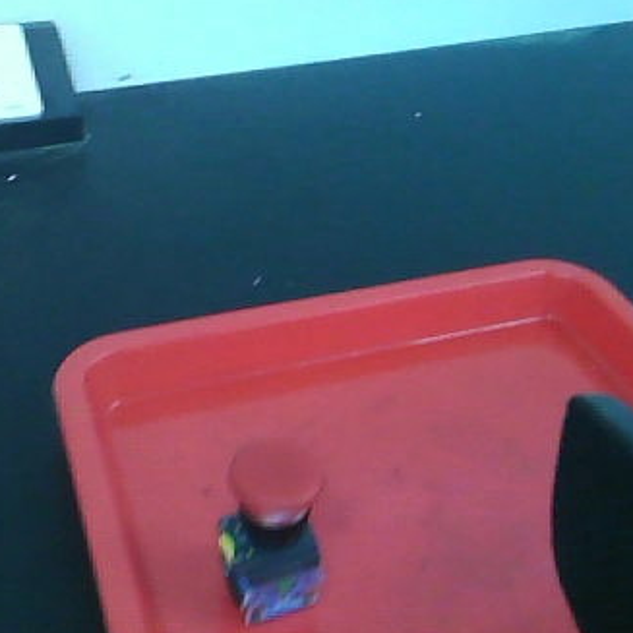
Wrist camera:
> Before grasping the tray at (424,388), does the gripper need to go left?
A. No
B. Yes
A
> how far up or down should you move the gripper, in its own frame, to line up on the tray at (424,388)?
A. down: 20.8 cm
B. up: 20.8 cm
A
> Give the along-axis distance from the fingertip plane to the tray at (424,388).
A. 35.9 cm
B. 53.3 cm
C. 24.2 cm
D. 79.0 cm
A
